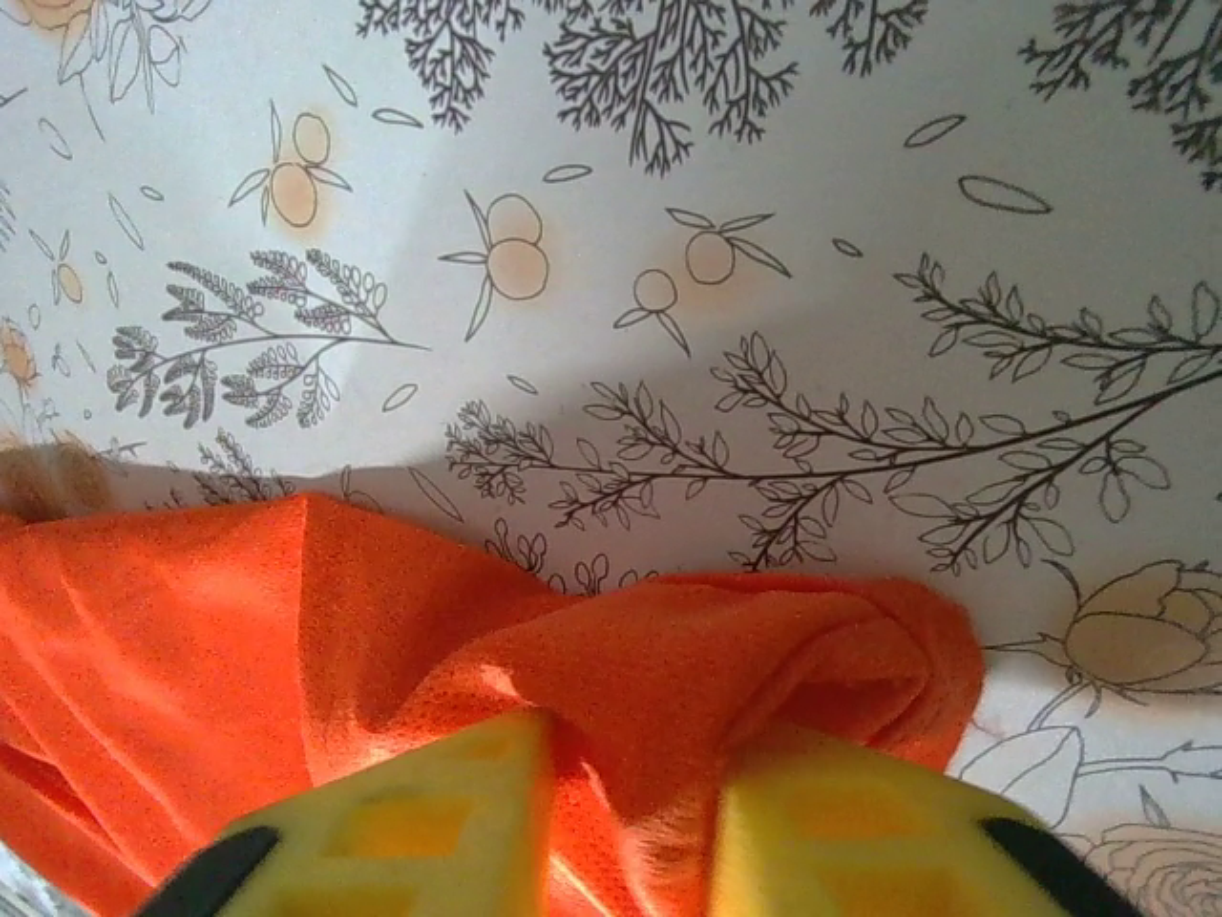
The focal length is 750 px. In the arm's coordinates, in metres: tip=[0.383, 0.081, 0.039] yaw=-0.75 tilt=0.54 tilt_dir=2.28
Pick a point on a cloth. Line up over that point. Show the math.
Cloth: pixel (205, 663)
Where the gripper would land: (626, 742)
Offset right in the image ≈ -0.117 m
Offset up in the image ≈ -0.038 m (as if seen from straight overhead; perspective puts the point's pixel above the landing spot)
Image right, in the arm's axes = (cos(yaw), sin(yaw)) = (cos(-0.75), sin(-0.75)) = (0.732, -0.682)
Image up, in the arm's axes = (-sin(yaw), cos(yaw)) = (0.682, 0.732)
Move = offset right · image right + offset up · image up = -0.117 · (0.732, -0.682) + (-0.038) · (0.682, 0.732) = (-0.112, 0.052) m
New position = tip + move = (0.383, 0.081) + (-0.112, 0.052) = (0.271, 0.133) m
Length of the move = √((-0.112)² + 0.052²) = 0.123 m
Lined up before moving (within 0.02 m)? 0.123 ≥ 0.02, so no
